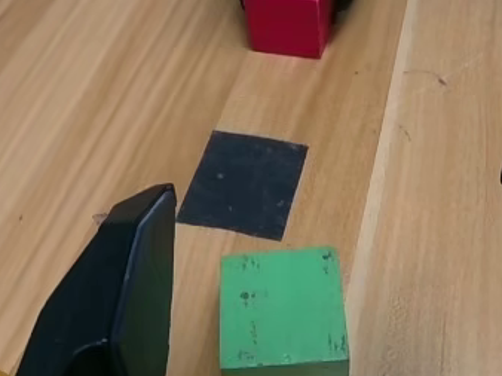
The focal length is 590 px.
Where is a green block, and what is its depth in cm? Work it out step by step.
Location: (284, 324)
Edge pixels: (219, 330), (347, 322)
Size in the image = √((347 − 219)² + (330 − 322)²) = 128 px
Physical size ≈ 4.1 cm
Depth = focal length × physical size / size in the image = 590 × 4.1 / 128 = 18.9 cm
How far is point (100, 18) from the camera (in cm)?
35.9
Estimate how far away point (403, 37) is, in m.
0.323
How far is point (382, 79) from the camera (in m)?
0.306
